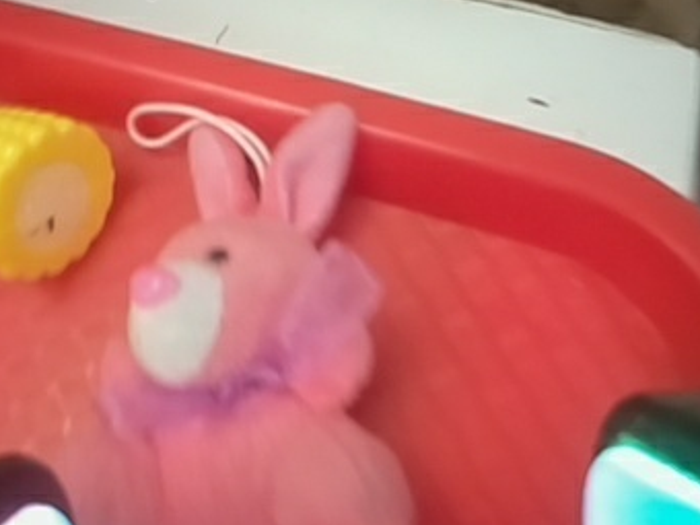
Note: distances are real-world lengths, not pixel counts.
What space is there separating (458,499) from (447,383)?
0.022m

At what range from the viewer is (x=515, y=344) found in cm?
13.7

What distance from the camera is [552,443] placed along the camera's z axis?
0.430ft

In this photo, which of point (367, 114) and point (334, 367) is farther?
point (367, 114)

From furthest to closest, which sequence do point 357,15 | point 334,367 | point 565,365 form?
point 357,15, point 565,365, point 334,367

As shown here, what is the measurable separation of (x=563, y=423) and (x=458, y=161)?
55mm

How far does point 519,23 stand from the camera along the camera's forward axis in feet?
0.533

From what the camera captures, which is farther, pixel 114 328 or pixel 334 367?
pixel 114 328

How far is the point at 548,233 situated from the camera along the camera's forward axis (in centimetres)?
14.0

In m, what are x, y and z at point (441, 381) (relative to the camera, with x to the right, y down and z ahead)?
(0.018, 0.024, 0.135)

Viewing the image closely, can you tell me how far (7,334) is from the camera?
0.137 m

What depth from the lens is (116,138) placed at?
15.0 cm

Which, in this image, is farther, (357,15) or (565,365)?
(357,15)

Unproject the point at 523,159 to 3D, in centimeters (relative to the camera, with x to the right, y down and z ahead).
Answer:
(3.4, -2.0, 13.3)

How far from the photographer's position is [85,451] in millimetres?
105

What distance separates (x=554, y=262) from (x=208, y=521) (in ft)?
0.281

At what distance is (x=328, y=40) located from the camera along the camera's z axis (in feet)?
0.529

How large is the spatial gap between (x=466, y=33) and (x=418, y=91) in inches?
0.78

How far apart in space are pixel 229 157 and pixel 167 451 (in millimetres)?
59

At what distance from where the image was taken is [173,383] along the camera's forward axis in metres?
0.106

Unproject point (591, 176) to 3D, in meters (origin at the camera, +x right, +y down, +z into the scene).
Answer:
(0.047, -0.017, 0.132)

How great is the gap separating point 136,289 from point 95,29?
6.9 cm

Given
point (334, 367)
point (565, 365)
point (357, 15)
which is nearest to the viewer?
point (334, 367)
